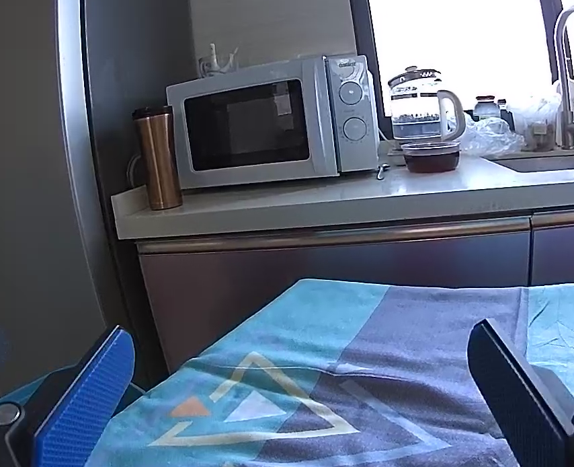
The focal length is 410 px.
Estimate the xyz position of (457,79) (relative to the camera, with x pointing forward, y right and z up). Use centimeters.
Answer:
(116.5, 54.0, 48.4)

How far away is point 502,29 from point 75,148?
4.144 ft

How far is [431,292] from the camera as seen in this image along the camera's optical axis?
44.9cm

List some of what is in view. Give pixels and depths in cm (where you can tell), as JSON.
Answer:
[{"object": "copper tumbler", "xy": [156, 159], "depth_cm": 75.3}, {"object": "white microwave", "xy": [273, 125], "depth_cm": 82.1}, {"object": "counter", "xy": [363, 199], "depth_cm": 63.8}, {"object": "glass kettle", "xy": [421, 112]}, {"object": "sink tap", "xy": [562, 94], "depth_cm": 92.2}]

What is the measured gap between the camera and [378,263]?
658 mm

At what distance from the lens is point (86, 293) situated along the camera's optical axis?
2.271 ft

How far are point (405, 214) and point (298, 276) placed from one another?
20.5 centimetres

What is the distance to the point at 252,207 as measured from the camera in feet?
2.238

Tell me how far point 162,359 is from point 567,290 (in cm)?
79.1

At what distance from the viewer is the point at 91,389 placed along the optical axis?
0.086 metres

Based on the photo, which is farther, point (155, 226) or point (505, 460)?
point (155, 226)

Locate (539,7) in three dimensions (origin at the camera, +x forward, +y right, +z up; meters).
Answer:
(1.029, 0.837, 0.743)

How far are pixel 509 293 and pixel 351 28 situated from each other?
37.32 inches

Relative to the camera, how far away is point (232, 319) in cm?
74.7

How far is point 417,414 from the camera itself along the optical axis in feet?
0.883

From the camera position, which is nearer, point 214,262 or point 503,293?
point 503,293

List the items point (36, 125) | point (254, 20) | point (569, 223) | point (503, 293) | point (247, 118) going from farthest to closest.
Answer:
point (254, 20)
point (247, 118)
point (36, 125)
point (569, 223)
point (503, 293)

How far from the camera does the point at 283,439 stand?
0.864 ft
